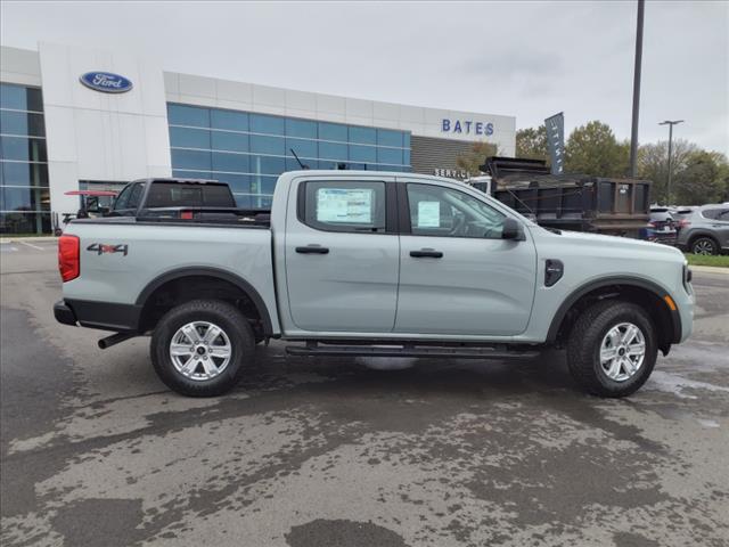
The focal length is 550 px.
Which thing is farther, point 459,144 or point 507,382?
point 459,144

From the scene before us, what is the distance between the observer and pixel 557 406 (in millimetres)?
4594

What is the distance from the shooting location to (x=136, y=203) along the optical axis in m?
10.9

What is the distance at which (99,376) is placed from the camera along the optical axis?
5488 millimetres

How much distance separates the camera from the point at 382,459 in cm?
359

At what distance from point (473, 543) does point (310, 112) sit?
129ft

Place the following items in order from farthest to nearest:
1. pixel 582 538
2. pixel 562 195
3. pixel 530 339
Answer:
pixel 562 195 > pixel 530 339 > pixel 582 538

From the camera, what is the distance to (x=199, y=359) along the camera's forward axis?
15.4 ft

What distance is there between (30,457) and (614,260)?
461 cm

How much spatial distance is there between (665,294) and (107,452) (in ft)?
14.9

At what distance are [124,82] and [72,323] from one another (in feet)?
107

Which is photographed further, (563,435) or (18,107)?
(18,107)

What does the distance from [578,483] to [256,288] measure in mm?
2788

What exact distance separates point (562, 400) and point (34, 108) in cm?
3606

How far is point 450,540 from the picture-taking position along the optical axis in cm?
274

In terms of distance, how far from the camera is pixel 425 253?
455 cm

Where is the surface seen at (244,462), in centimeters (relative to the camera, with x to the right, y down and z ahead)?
(-78, 122, 359)

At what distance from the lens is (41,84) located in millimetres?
31828

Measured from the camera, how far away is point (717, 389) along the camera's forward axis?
16.7ft

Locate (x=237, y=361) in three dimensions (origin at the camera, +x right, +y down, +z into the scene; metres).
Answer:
(-1.08, 0.75, 4.68)

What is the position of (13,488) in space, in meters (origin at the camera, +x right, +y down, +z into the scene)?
(-2.10, 1.28, 3.30)

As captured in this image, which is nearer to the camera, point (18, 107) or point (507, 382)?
point (507, 382)

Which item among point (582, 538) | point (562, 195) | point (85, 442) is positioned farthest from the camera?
point (562, 195)
